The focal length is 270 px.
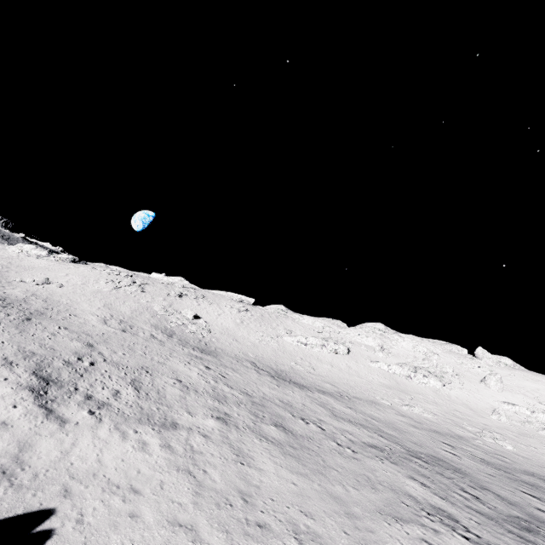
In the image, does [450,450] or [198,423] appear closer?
[198,423]

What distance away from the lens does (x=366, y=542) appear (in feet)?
31.3

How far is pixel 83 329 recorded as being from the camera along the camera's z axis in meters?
26.2

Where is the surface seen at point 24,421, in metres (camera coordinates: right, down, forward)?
(-10.90, 6.52, 11.96)

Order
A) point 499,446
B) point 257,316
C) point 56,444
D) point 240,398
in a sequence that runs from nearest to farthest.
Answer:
point 56,444 → point 240,398 → point 499,446 → point 257,316

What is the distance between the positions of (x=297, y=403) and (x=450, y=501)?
12.4 metres

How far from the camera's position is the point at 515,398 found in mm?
42062

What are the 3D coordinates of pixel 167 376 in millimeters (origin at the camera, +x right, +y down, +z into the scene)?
(-8171, 8105, 21172)

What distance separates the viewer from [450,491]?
1466 cm

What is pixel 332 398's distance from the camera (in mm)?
30422

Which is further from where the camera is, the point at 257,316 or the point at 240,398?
the point at 257,316

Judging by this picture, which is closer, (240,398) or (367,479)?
(367,479)

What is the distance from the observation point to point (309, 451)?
15422mm

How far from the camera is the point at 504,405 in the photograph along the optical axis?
39.5 meters

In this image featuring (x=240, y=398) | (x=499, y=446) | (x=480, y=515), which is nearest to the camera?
(x=480, y=515)

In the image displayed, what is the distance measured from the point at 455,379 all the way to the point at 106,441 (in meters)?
53.4

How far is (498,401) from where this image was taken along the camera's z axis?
40.8 metres

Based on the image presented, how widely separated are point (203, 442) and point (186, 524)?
200 inches

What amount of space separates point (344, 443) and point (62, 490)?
15073 millimetres

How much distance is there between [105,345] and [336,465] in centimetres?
2063

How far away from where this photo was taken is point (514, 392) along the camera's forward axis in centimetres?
4397

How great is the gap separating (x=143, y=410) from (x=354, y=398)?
26534mm

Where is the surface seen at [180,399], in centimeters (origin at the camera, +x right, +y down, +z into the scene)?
(-606, 843, 1805)
